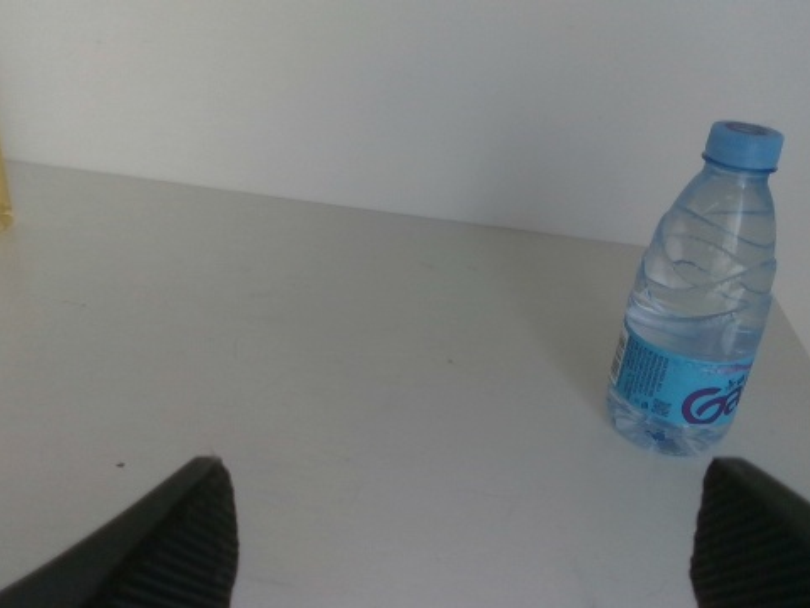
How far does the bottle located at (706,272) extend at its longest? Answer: 16.2cm.
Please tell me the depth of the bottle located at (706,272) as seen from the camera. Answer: 34.4cm.
